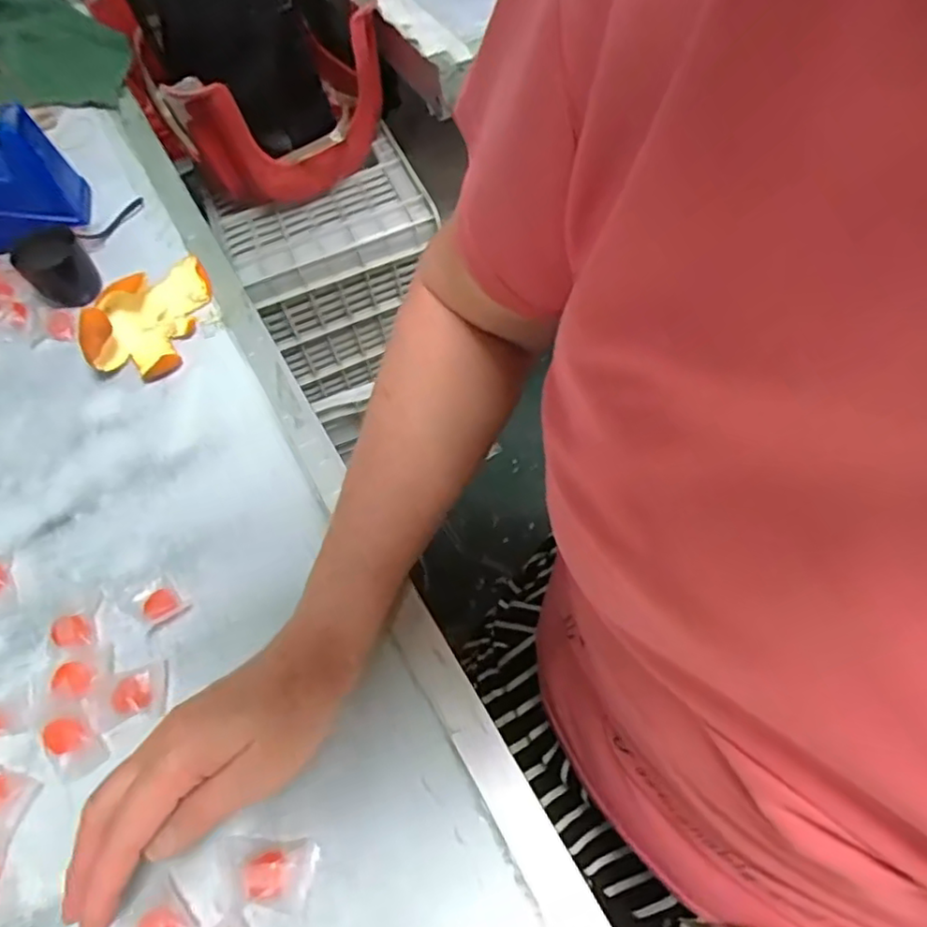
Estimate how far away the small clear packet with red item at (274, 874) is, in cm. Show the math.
Edges: (230, 871), (315, 871)
Physical span ≈ 4.2 cm
Apparent span = 315 − 230 = 85 px
Focal length ≈ 650 px
Distance from the camera = focal length × physical span / apparent span = 650 × 4.2 / 85 = 32.1 cm
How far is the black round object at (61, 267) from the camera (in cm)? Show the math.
Edges: (33, 234), (83, 306)
Physical span ≈ 7.3 cm
Apparent span = √((83 − 33)² + (306 − 234)²) = 88 px
Distance from the camera = focal length × physical span / apparent span = 650 × 7.3 / 88 = 53.9 cm
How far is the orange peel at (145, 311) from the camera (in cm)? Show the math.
Edges: (83, 309), (204, 308)
Physical span ≈ 9.7 cm
Apparent span = √((204 − 83)² + (309 − 308)²) = 121 px
Distance from the camera = focal length × physical span / apparent span = 650 × 9.7 / 121 = 52.1 cm
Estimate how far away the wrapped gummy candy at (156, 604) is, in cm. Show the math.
Edges: (140, 584), (174, 621)
Physical span ≈ 3.1 cm
Apparent span = √((174 − 140)² + (621 − 584)²) = 50 px
Distance from the camera = focal length × physical span / apparent span = 650 × 3.1 / 50 = 40.3 cm
